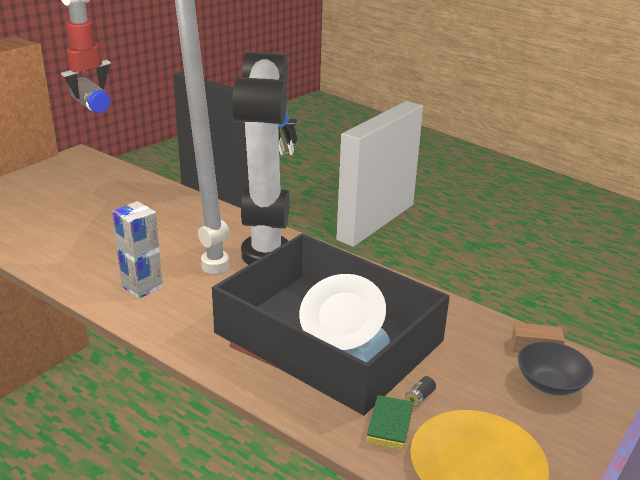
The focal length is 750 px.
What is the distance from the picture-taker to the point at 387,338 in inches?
61.18

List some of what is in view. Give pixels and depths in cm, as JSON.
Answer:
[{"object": "block", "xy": [534, 335], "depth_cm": 159.3}, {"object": "plate", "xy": [343, 310], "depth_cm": 155.3}]

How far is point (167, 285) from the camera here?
1795 mm

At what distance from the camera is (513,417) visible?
1.442 m

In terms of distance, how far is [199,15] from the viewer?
432.8 centimetres

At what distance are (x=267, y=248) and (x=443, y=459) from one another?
28.80 inches

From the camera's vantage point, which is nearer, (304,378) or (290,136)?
(304,378)

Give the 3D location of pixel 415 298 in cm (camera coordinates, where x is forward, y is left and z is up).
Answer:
(163.2, -20.7, -12.7)

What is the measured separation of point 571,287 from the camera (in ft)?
10.637

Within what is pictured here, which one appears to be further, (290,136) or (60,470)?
(60,470)

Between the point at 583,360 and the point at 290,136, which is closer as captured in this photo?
the point at 583,360

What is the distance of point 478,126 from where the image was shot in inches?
177.61

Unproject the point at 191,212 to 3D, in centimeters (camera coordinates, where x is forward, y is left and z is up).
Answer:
(211.1, 36.0, 7.7)

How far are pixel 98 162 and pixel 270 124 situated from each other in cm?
93.2

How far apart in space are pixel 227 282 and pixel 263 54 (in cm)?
66.9

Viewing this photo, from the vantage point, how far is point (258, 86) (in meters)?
1.609

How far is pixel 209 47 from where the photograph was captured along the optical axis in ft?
14.656

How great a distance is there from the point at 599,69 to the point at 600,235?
2.917 feet
